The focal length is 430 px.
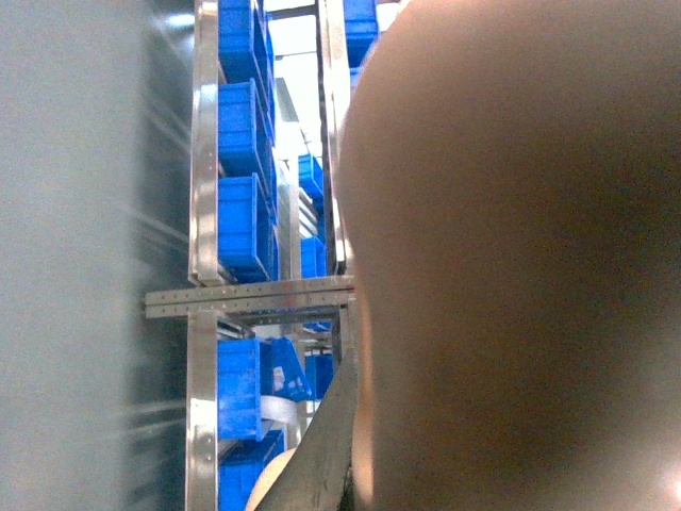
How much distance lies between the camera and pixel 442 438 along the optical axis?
0.055 meters

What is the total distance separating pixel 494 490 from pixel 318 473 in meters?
0.027

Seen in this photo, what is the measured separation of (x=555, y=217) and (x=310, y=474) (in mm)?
51

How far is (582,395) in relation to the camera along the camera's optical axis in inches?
1.95

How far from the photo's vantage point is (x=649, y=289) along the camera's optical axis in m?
0.048

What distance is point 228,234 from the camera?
1.536 metres

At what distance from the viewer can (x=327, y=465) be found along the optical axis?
6.7cm

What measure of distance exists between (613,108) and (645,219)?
1.3cm

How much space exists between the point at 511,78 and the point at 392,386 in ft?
0.137

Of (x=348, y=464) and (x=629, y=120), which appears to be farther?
(x=348, y=464)

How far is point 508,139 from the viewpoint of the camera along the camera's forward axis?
0.159 feet

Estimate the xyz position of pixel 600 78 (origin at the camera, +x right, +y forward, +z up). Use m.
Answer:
(0.027, 0.046, 0.020)

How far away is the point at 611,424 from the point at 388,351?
28mm

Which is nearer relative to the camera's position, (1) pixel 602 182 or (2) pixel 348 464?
(1) pixel 602 182

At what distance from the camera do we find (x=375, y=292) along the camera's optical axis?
6.2cm

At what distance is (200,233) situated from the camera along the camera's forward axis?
151.8 cm

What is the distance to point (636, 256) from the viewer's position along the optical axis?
0.047 metres

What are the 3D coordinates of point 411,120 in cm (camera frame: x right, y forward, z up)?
(0.7, 5.3, 1.8)

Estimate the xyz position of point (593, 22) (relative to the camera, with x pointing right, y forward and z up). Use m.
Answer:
(0.027, 0.047, 0.027)
